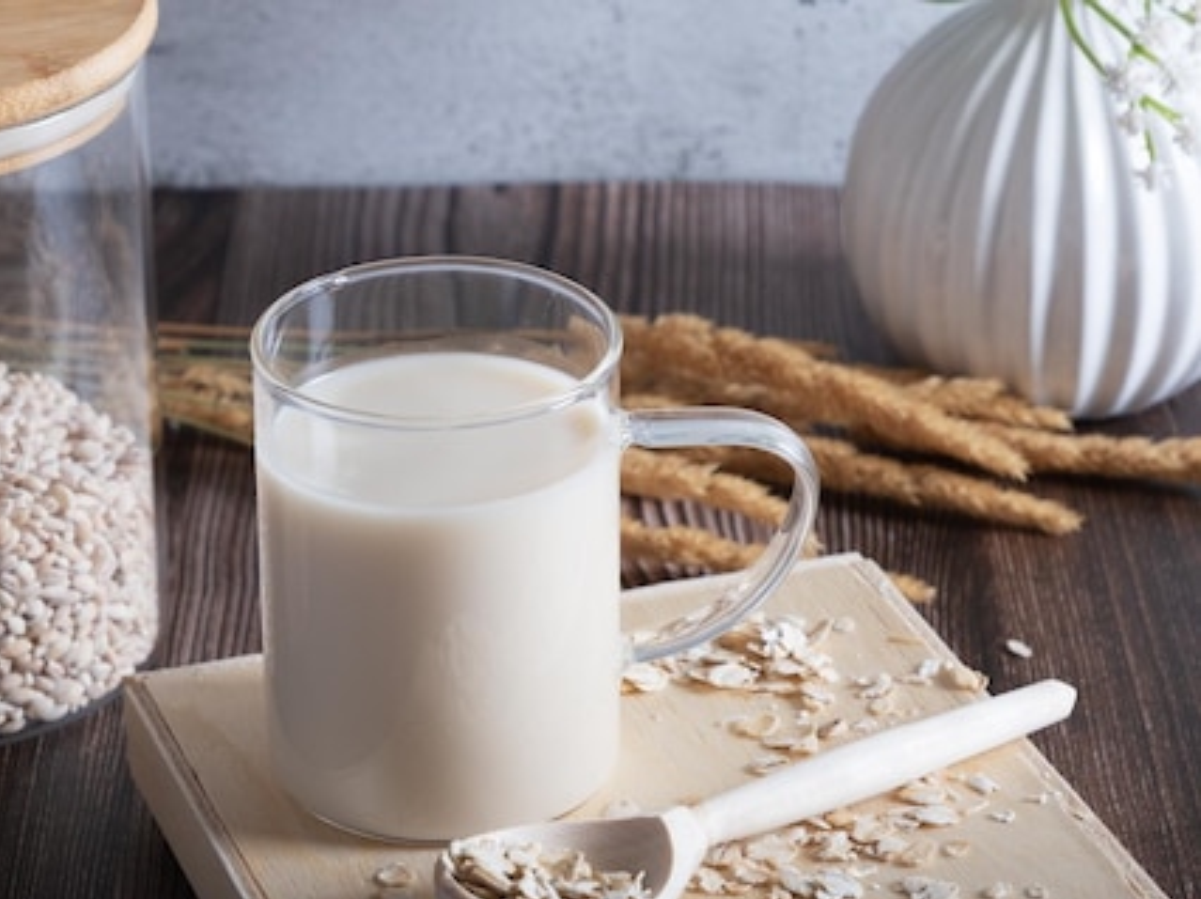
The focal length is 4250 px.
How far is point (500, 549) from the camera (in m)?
1.011
